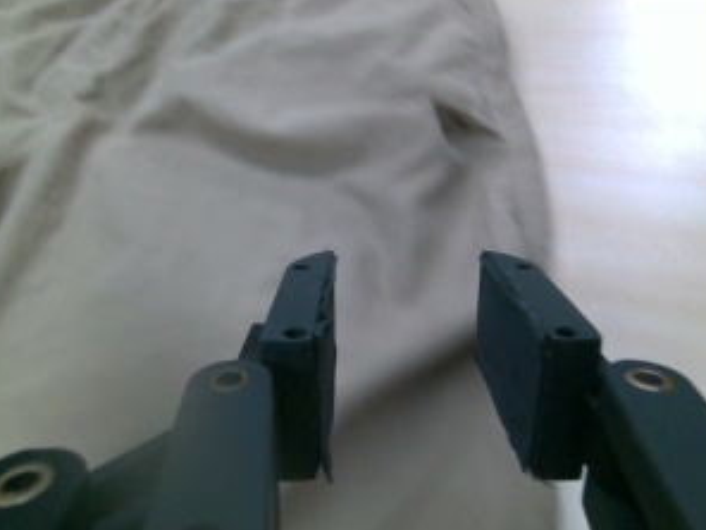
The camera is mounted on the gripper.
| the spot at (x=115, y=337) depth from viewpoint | 21.6 cm |
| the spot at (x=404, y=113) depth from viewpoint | 26.8 cm |
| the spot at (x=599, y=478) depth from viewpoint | 7.0 cm |
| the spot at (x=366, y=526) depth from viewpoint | 15.5 cm |
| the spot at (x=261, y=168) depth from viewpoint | 26.7 cm |
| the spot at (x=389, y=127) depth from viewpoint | 26.4 cm |
